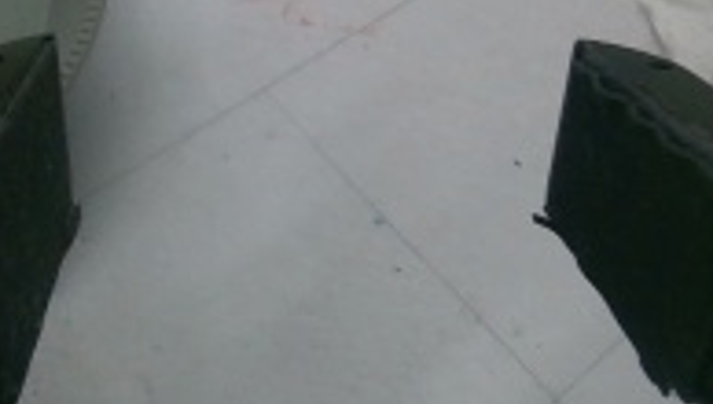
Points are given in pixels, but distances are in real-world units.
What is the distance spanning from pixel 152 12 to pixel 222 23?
0.018 m

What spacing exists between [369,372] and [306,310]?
0.69 inches

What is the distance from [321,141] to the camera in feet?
0.606

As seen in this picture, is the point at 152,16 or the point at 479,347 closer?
the point at 479,347

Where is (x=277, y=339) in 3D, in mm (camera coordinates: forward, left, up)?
(161, 16, -28)

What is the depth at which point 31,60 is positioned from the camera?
9.6cm

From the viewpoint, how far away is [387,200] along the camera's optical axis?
0.589ft

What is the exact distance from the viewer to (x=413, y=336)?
6.49 inches

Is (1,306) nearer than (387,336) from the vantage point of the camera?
Yes

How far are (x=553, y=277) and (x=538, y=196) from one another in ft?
0.064

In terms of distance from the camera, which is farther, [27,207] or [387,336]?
[387,336]

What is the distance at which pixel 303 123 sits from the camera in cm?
18.6

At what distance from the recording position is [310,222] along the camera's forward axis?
174mm

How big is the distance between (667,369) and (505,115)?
108mm

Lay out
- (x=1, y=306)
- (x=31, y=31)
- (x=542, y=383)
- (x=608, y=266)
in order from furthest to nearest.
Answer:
1. (x=31, y=31)
2. (x=542, y=383)
3. (x=608, y=266)
4. (x=1, y=306)

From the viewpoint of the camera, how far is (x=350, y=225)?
6.89 inches

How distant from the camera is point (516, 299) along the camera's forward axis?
0.563ft

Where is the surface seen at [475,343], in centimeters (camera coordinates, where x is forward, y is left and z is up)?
(16.6, -2.3, -2.8)

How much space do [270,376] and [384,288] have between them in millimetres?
30

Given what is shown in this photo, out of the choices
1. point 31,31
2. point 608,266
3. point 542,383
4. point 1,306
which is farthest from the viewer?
point 31,31

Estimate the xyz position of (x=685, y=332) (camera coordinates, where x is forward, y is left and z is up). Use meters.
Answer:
(0.090, -0.035, -0.014)

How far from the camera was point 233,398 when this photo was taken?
15.4cm

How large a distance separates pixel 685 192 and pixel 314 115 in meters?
0.111
